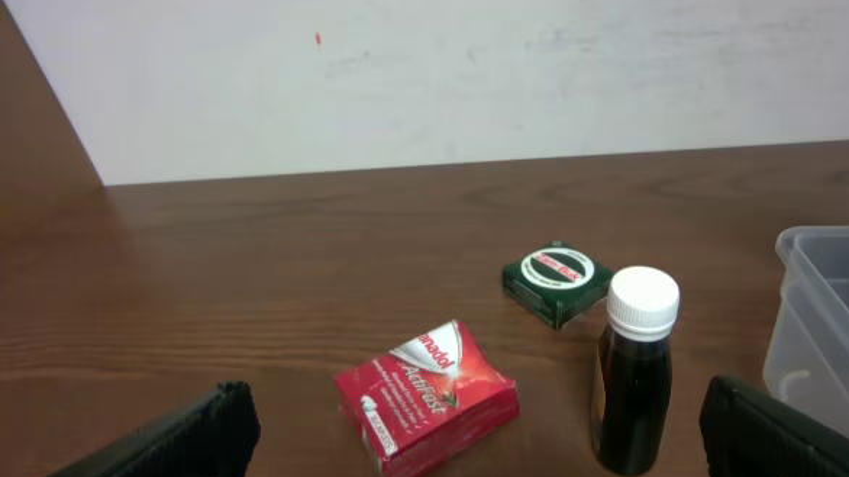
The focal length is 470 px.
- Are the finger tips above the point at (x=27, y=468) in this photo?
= Yes
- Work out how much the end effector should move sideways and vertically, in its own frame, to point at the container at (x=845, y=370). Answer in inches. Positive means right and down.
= (6.7, 2.9)
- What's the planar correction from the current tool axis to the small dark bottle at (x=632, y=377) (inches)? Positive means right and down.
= (3.0, 3.2)
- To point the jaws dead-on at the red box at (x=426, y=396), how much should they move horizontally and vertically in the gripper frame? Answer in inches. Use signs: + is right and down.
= (-0.9, 4.9)
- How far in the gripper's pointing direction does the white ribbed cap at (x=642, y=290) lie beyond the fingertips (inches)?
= 4.1
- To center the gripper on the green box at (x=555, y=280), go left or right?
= right
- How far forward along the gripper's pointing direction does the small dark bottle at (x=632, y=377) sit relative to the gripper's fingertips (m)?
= 0.095
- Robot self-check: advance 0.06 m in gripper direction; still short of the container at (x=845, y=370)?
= Yes
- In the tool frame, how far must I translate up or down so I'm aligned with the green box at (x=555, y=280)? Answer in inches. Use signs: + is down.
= 4.5
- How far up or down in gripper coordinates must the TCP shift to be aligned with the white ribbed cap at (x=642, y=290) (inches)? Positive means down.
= 1.6
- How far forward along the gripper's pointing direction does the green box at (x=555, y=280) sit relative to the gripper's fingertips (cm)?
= 23.5
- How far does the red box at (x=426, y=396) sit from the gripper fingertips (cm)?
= 17.8
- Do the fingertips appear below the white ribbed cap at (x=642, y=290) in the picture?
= Yes
